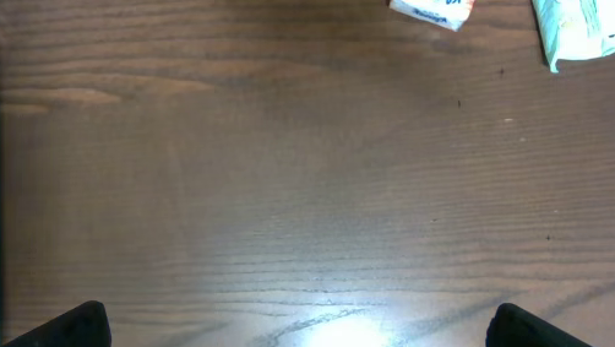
The photo places the surface at 379,220 at a depth of 31 cm.
In this image, the depth of the surface at 415,196 is roughly 30 cm.
A straight line from the surface at 556,109 to the surface at 415,196 would be 12 cm long.
The vector from the surface at 109,142 to the surface at 384,146 has a length of 22 cm.
The camera sees the surface at 347,294 at a depth of 31 cm.
The surface at 384,146 is at a depth of 31 cm.
The surface at 109,142 appears at a camera distance of 31 cm.
Looking through the camera, the surface at 556,109 is about 30 cm away.
